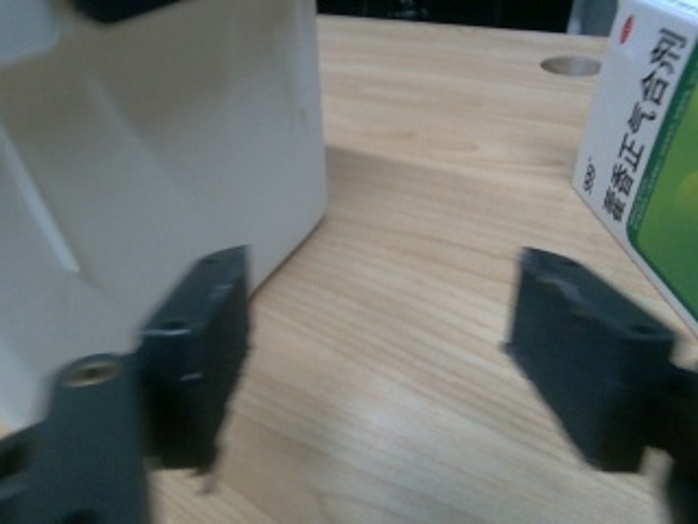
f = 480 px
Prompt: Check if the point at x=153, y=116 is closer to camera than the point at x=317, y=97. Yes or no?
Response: yes

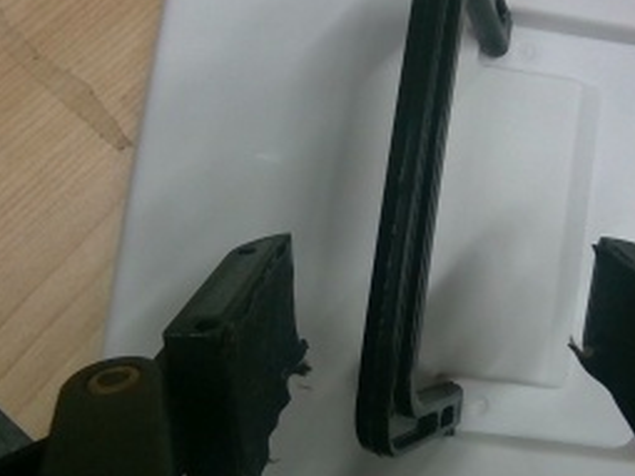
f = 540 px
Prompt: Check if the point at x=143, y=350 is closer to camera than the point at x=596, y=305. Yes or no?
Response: no

